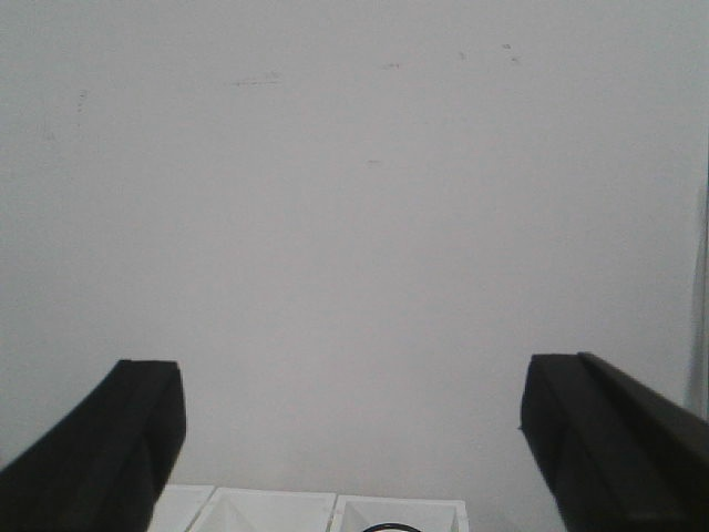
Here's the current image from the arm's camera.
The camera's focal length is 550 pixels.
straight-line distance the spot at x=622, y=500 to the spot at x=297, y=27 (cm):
70.0
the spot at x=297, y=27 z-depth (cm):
68.9
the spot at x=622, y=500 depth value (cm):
7.4
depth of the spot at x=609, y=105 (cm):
65.0
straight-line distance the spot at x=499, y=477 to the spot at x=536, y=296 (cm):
23.8
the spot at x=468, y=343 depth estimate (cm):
69.8
